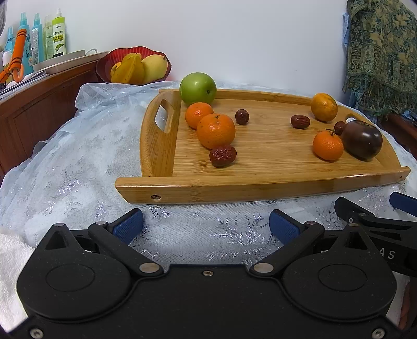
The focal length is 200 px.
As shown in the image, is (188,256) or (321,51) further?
(321,51)

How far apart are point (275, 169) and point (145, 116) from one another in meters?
0.15

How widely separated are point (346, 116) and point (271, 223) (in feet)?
1.04

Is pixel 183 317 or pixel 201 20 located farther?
pixel 201 20

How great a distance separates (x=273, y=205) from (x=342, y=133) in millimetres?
175

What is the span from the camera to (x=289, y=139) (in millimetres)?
241

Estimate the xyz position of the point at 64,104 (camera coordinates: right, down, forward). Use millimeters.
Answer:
(-324, -135, 339)

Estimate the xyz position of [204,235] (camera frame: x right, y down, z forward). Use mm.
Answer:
(-2, 53, 139)

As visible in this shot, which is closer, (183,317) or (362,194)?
(183,317)

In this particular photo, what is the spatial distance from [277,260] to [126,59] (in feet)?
1.60

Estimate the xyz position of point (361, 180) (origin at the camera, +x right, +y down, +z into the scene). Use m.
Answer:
(0.168, 0.018, 0.162)

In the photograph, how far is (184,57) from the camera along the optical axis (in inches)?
23.82

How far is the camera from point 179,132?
0.795 ft

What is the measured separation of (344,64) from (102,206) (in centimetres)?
93.2

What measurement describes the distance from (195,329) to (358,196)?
216 mm

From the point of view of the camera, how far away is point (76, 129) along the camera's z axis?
0.28 metres

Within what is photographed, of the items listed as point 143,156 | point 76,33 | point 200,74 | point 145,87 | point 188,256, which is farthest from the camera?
point 76,33

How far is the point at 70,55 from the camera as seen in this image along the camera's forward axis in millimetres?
344

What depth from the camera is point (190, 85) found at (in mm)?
274

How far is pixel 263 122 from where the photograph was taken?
0.914ft

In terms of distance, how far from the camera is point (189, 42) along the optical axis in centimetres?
57.3

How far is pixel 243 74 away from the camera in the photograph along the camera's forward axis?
25.47 inches

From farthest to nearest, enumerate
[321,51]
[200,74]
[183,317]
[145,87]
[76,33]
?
[321,51], [76,33], [145,87], [200,74], [183,317]
